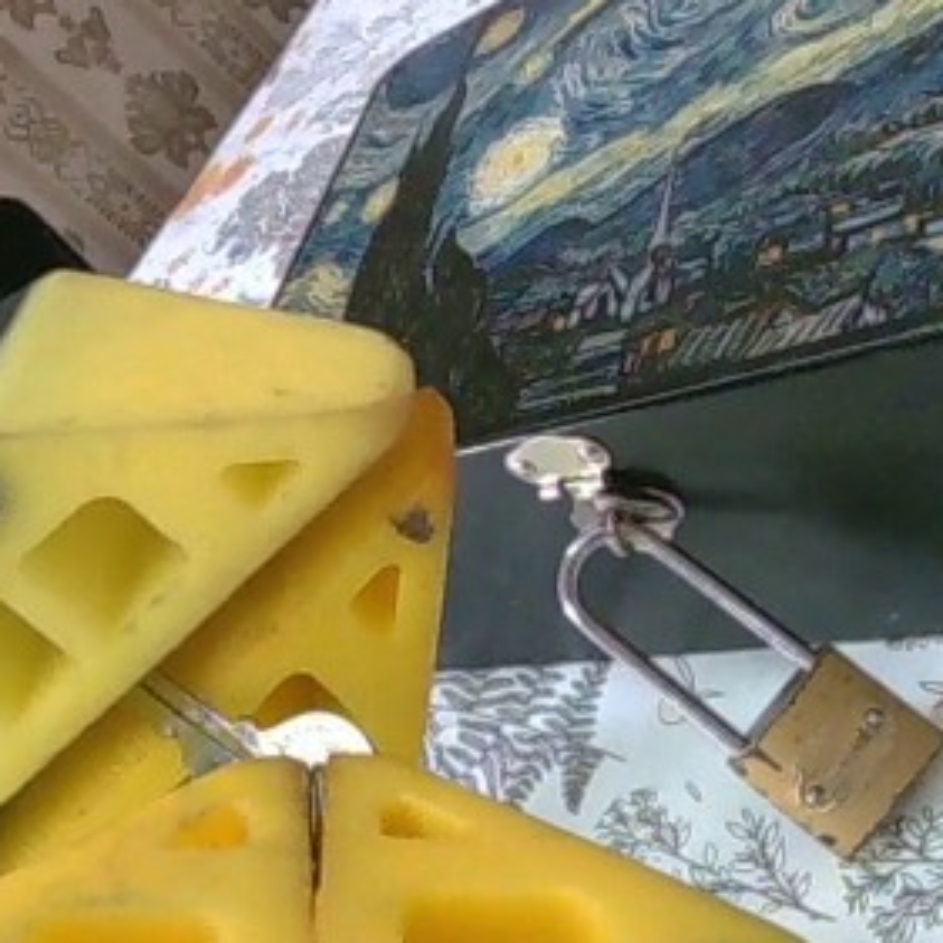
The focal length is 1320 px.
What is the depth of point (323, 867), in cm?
7.4
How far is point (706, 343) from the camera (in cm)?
22.6
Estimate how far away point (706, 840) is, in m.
0.265
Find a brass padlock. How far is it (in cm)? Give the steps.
Location: (833, 753)
Edge pixels: (581, 529), (898, 804)
Size in pixels = sqrt((898 - 581)^2 + (804 - 529)^2) = 420 px
Physical size ≈ 7.3 cm
Depth = focal length * physical size / size in pixels = 1320 * 7.3 / 420 = 22.9 cm
